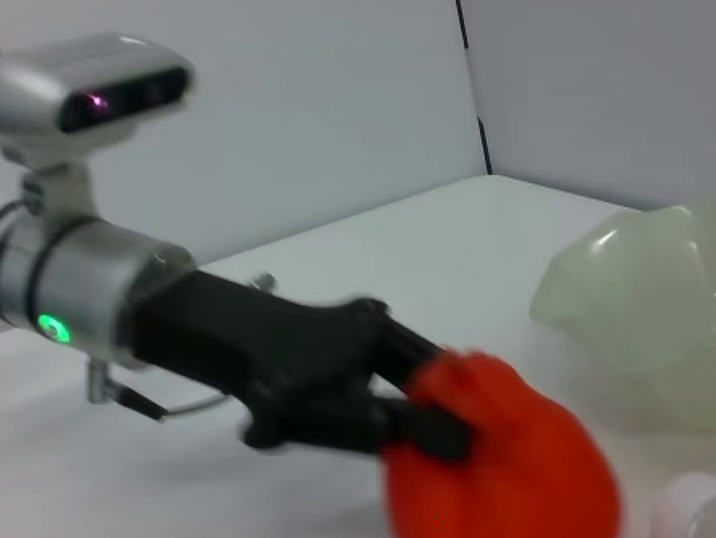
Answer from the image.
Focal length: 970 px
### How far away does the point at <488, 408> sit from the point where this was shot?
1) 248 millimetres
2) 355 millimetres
2) 355 millimetres

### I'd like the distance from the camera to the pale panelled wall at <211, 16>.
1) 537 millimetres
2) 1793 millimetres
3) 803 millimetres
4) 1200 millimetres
3) 803 millimetres

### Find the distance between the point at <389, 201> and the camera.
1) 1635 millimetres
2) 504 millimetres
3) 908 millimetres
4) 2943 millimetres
3) 908 millimetres

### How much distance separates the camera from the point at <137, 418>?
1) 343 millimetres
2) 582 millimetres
2) 582 millimetres

